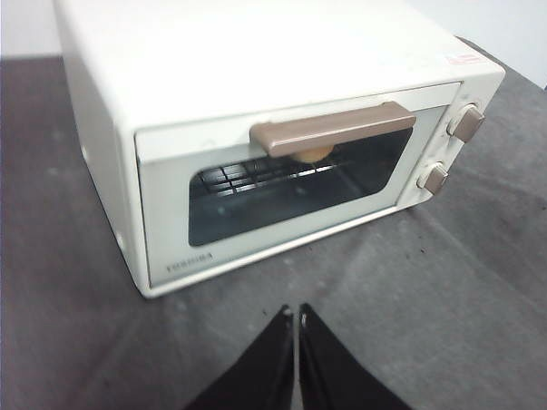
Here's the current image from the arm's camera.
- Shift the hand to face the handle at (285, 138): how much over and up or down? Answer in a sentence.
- In the wrist camera view, aligning the jaws with the handle at (285, 138) takes a move of 0.3 inches left and 1.1 inches up.
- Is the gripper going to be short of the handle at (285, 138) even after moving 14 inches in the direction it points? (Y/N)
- N
